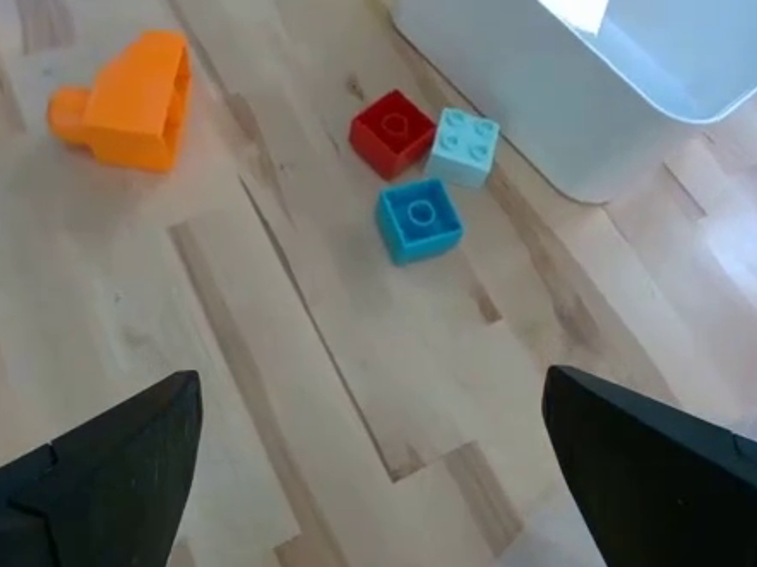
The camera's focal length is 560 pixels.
Suppose a tracker confused the two and placed the red brick near (391,132) at the orange brick near (127,103)'s location. In the image, is its error toward the right or left?
Left

In a mirrored, selfie-style preview of this shot, which way from the red brick near (391,132) is the orange brick near (127,103): left or right?
Right

Suppose the white tray near (593,127) and a cup placed at the exact middle of the image trade positions. Which way does the cup travel, left or right?
Right

